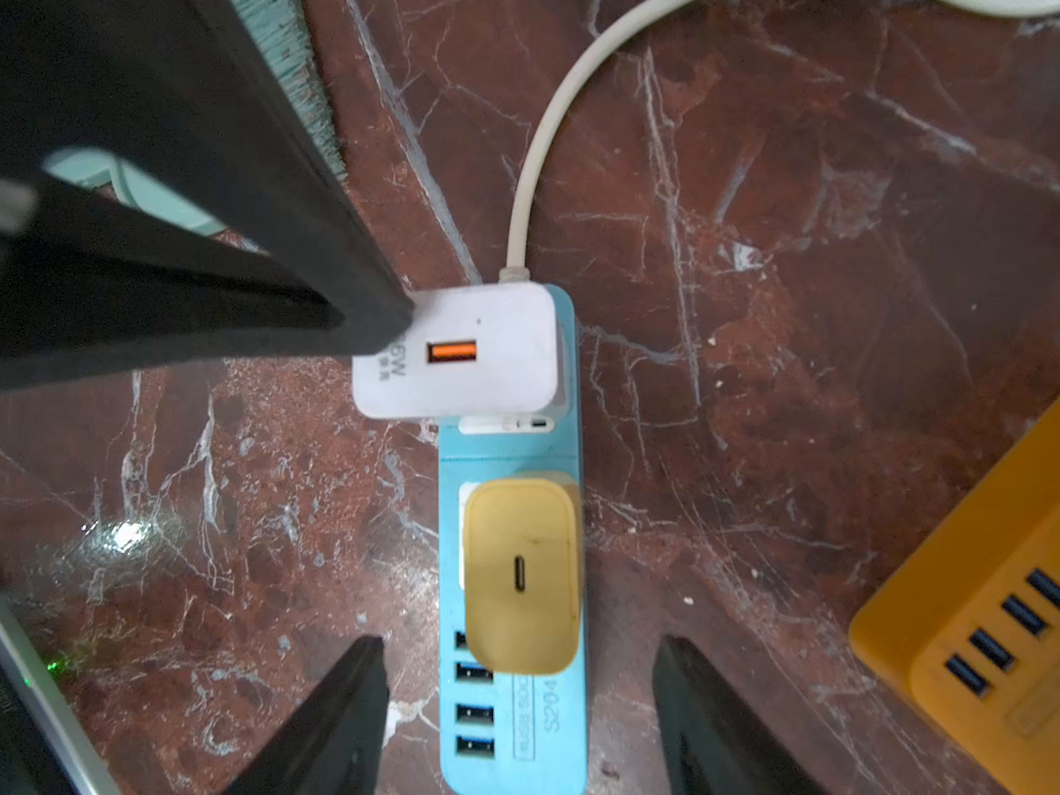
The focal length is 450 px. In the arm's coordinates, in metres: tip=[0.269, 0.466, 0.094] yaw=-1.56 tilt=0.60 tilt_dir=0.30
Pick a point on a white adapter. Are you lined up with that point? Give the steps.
White adapter: pixel (474, 357)
Spot straight below the gripper: (530, 637)
Error right in the image ≈ -0.011 m
Error up in the image ≈ 0.060 m
Image right, in the arm's axes = (cos(yaw), sin(yaw)) = (cos(-1.56), sin(-1.56)) = (0.011, -1.000)
Image up, in the arm's axes = (-sin(yaw), cos(yaw)) = (1.000, 0.011)
Move = error right * image right + error up * image up = -0.011 * (0.011, -1.000) + 0.060 * (1.000, 0.011) = (0.060, 0.012) m
New position = tip + move = (0.269, 0.466) + (0.060, 0.012) = (0.329, 0.478) m
Length of the move = sqrt(0.060^2 + 0.012^2) = 0.061 m
Lined up (within 0.02 m)? 0.061 >= 0.02, so no
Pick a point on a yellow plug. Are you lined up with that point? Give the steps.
Yellow plug: pixel (523, 515)
Spot straight below the gripper: (530, 637)
Error right in the image ≈ -0.002 m
Error up in the image ≈ 0.026 m
Image right, in the arm's axes = (cos(yaw), sin(yaw)) = (cos(-1.56), sin(-1.56)) = (0.011, -1.000)
Image up, in the arm's axes = (-sin(yaw), cos(yaw)) = (1.000, 0.011)
Move = error right * image right + error up * image up = -0.002 * (0.011, -1.000) + 0.026 * (1.000, 0.011) = (0.026, 0.002) m
New position = tip + move = (0.269, 0.466) + (0.026, 0.002) = (0.295, 0.468) m
Length of the move = sqrt(0.026^2 + 0.002^2) = 0.026 m
Lined up (within 0.02 m)? 0.026 >= 0.02, so no
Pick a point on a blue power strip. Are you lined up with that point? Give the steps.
Blue power strip: pixel (514, 721)
Spot straight below the gripper: (530, 637)
Error right in the image ≈ -0.012 m
Error up in the image ≈ -0.041 m
Image right, in the arm's axes = (cos(yaw), sin(yaw)) = (cos(-1.56), sin(-1.56)) = (0.011, -1.000)
Image up, in the arm's axes = (-sin(yaw), cos(yaw)) = (1.000, 0.011)
Move = error right * image right + error up * image up = -0.012 * (0.011, -1.000) + (-0.041) * (1.000, 0.011) = (-0.041, 0.012) m
New position = tip + move = (0.269, 0.466) + (-0.041, 0.012) = (0.228, 0.478) m
Length of the move = sqrt((-0.041)^2 + 0.012^2) = 0.043 m
Lined up (within 0.02 m)? 0.043 >= 0.02, so no
